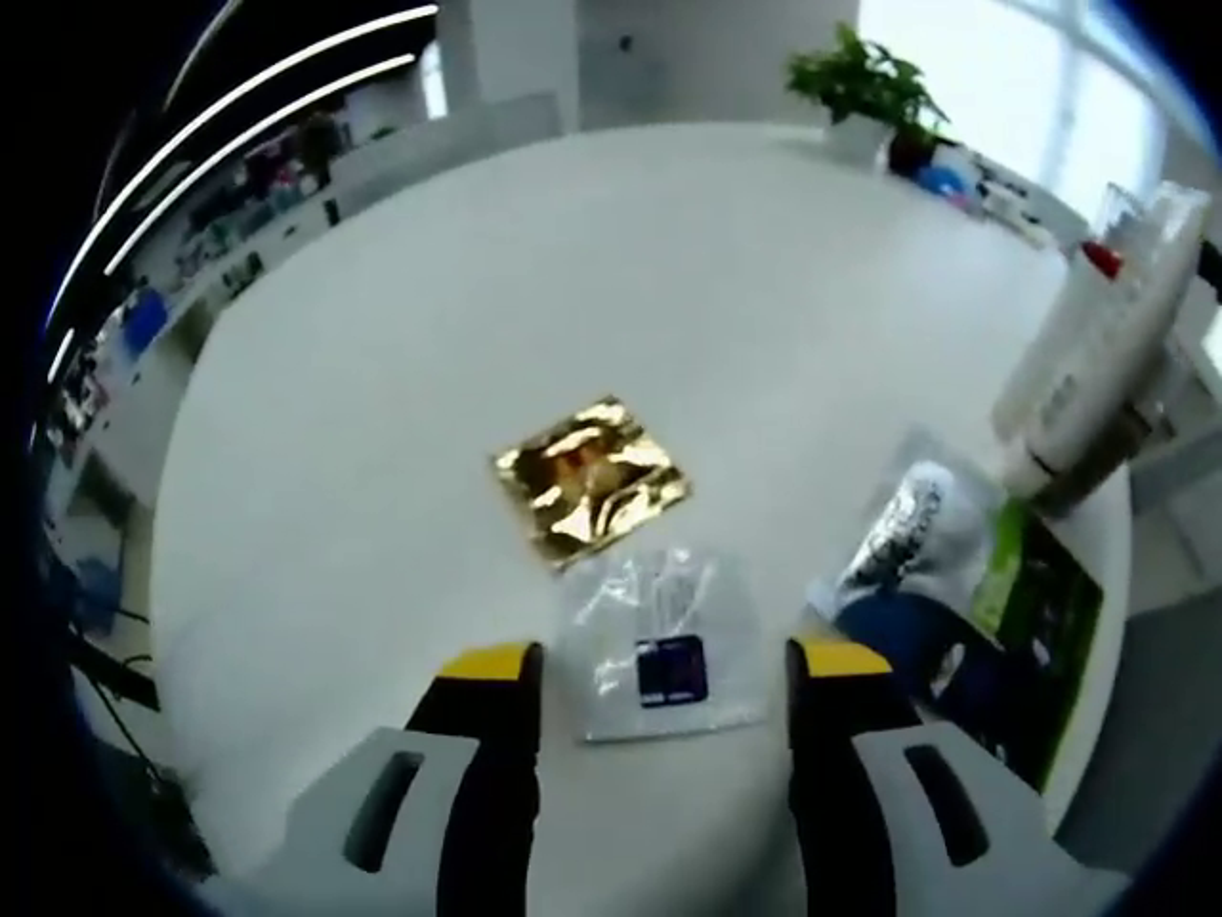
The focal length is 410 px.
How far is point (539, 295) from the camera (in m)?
0.240
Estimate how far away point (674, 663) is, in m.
0.118
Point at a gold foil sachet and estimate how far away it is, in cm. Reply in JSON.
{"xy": [587, 478], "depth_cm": 15.9}
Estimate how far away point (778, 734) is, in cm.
10.3
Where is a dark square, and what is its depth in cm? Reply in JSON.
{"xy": [673, 677], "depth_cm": 11.6}
